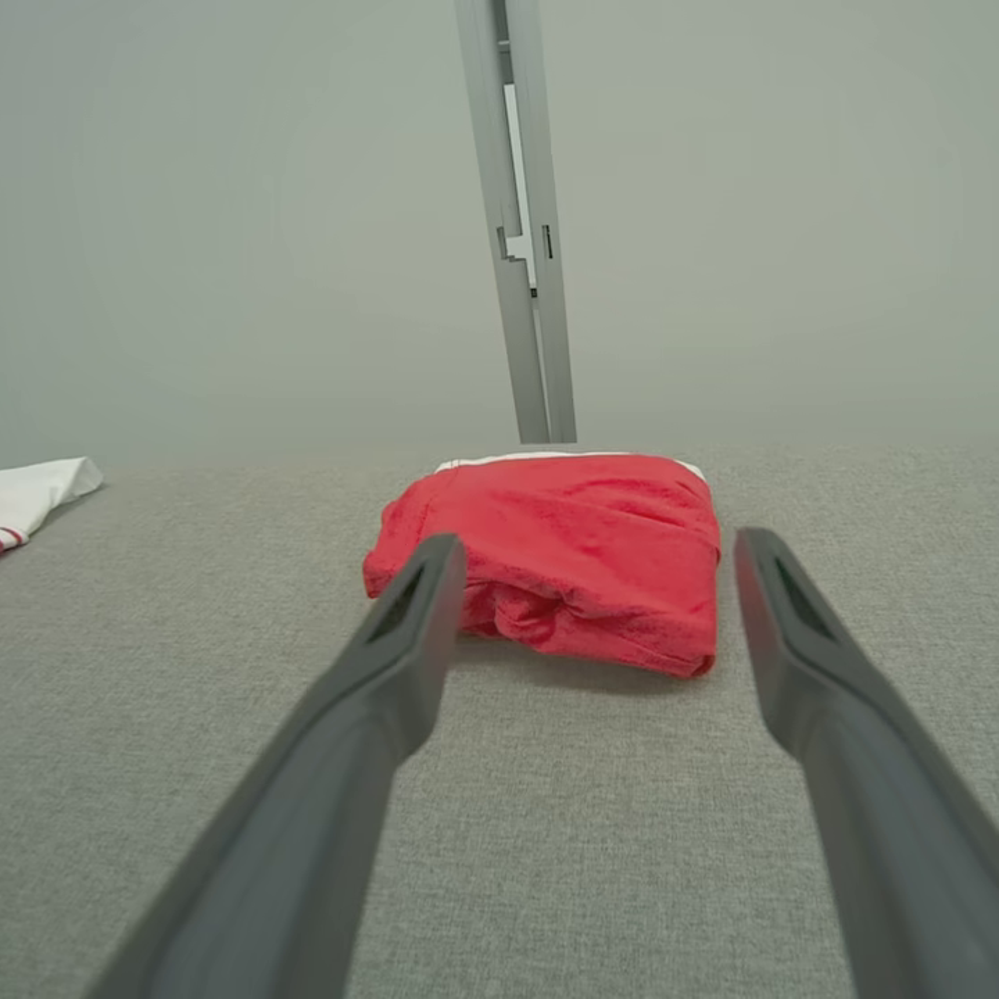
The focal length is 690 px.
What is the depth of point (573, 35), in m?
0.672
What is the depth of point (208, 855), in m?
0.059
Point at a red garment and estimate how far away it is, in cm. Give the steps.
Location: (583, 529)
Endpoints: (384, 516), (714, 574)
Size in pixels = sqrt((714 - 384)**2 + (574 - 516)**2) = 335 px
Physical size ~ 15.9 cm
Distance = focal length * physical size / size in pixels = 690 * 15.9 / 335 = 32.7 cm
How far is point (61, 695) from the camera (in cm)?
32.1
